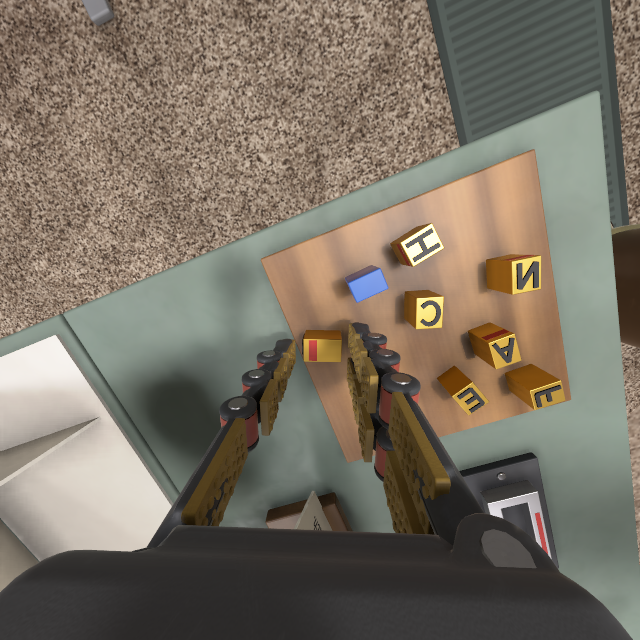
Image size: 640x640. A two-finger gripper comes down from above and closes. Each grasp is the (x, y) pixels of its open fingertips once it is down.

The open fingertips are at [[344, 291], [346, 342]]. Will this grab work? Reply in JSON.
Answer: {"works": false, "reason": "finger_hits_object"}

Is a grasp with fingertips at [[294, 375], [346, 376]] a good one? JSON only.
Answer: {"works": false, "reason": "misses"}

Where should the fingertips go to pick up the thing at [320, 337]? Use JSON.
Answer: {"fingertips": [[321, 365], [322, 317]]}

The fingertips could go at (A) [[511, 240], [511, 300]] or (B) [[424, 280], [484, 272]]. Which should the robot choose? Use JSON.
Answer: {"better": "A", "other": "finger_hits_object"}

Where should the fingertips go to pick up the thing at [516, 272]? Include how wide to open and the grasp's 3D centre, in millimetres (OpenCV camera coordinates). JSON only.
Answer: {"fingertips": [[500, 238], [520, 299]], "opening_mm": 48, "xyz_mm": [135, -36, 182]}

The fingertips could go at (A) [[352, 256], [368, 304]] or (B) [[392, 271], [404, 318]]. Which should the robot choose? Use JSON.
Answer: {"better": "A", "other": "slips"}

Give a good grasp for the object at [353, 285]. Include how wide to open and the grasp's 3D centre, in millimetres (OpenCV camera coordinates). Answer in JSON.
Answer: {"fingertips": [[351, 256], [372, 302]], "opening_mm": 37, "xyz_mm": [30, -29, 185]}

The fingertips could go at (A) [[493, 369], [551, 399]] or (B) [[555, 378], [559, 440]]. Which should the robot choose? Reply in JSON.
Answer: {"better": "A", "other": "finger_hits_object"}

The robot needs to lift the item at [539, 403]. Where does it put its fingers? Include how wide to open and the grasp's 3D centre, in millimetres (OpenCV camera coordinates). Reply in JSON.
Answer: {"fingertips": [[497, 391], [555, 371]], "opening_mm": 45, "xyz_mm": [164, 49, 205]}

